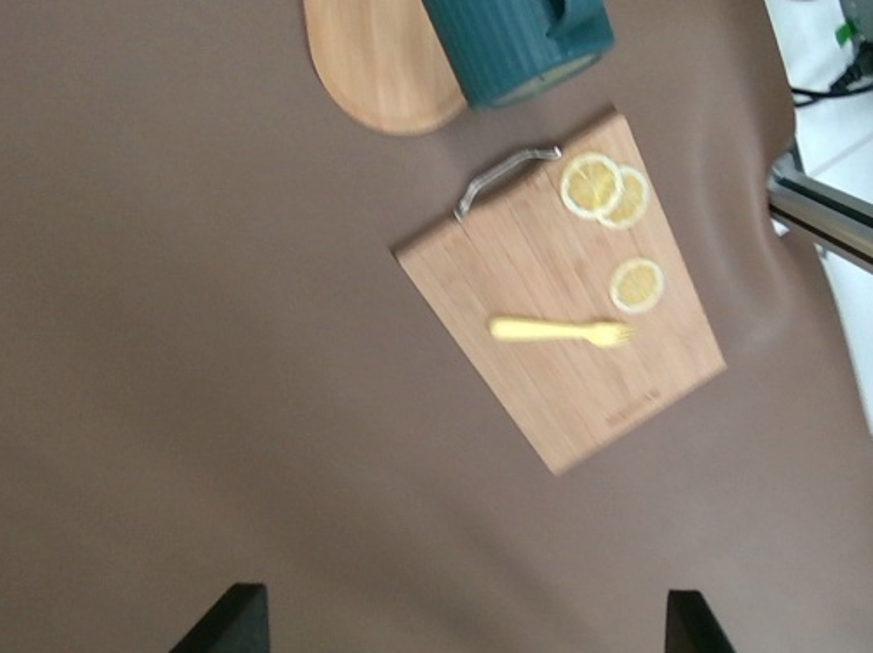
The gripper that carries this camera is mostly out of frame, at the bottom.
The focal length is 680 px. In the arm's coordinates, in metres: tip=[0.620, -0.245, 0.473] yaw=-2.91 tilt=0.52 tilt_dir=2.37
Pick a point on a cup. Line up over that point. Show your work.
Cup: pixel (507, 16)
Where the gripper would land: (325, 175)
Error right in the picture ≈ 0.074 m
Error up in the picture ≈ 0.124 m
Picture right, in the arm's axes = (cos(yaw), sin(yaw)) = (cos(-2.91), sin(-2.91)) = (-0.973, -0.230)
Picture up, in the arm's axes = (-sin(yaw), cos(yaw)) = (0.230, -0.973)
Move = error right × picture right + error up × picture up = 0.074 × (-0.973, -0.230) + 0.124 × (0.230, -0.973) = (-0.043, -0.138) m
New position = tip + move = (0.620, -0.245) + (-0.043, -0.138) = (0.577, -0.383) m
Distance to move = √((-0.043)² + (-0.138)²) = 0.145 m
Lined up already (within 0.02 m)? 0.145 ≥ 0.02, so no
